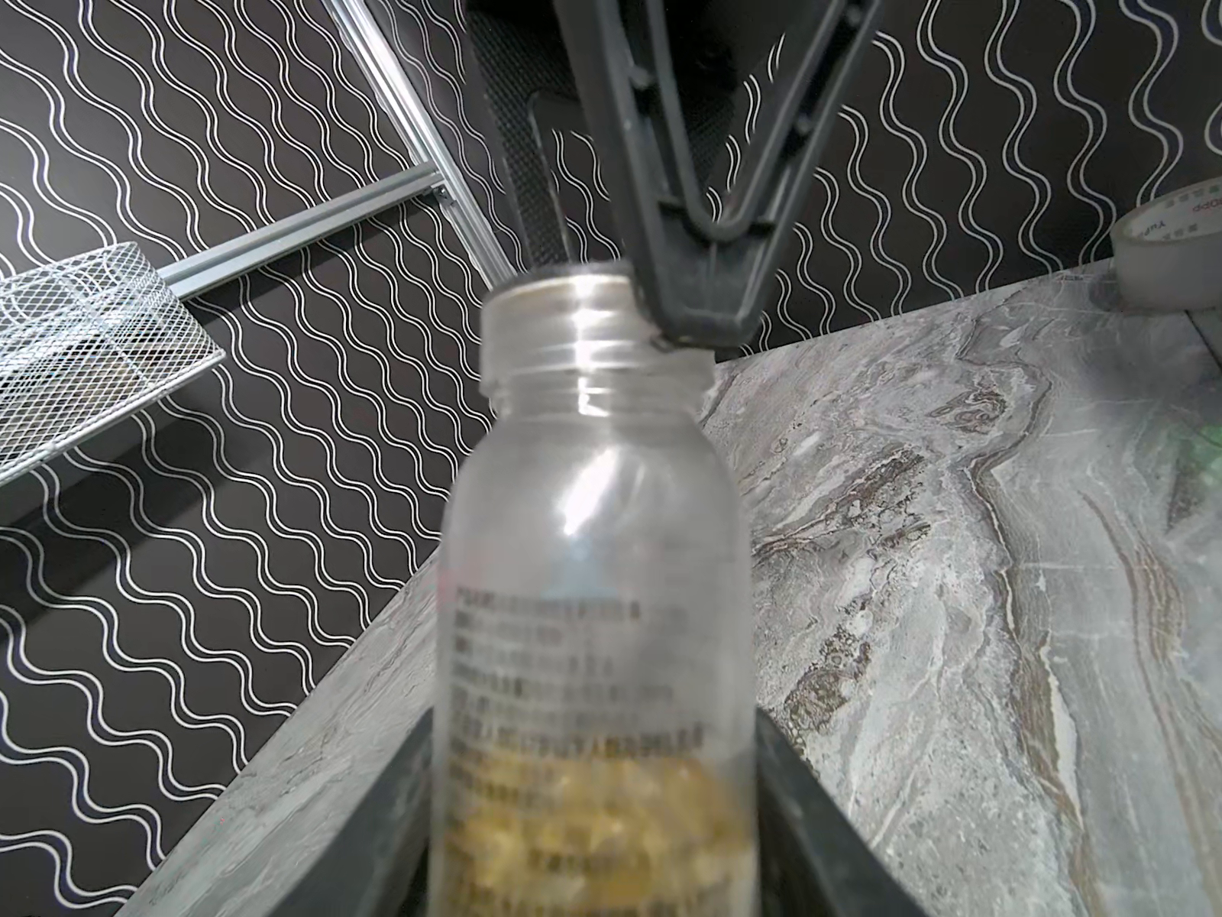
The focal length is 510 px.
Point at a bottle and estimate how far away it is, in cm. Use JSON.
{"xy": [593, 720], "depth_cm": 6.3}
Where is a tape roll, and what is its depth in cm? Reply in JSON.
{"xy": [1173, 262], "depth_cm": 34.3}
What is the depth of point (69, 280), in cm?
41.7
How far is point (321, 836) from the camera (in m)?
0.370
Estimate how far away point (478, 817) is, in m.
0.065
